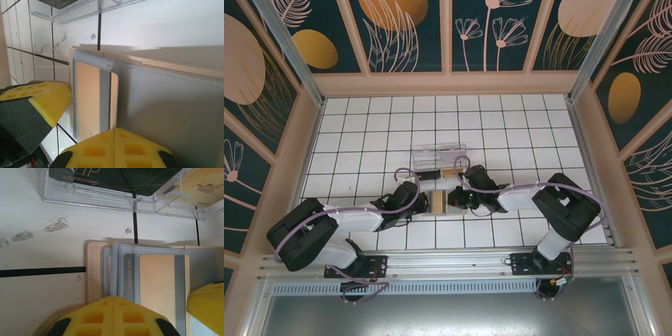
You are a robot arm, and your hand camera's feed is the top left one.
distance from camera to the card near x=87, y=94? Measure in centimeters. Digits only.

11.5

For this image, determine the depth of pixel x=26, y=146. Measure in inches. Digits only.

5.0

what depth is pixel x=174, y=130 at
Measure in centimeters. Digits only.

6.9

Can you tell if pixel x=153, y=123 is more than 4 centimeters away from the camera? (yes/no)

yes

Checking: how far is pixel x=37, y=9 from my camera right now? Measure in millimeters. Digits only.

210

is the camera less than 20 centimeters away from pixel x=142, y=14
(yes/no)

yes

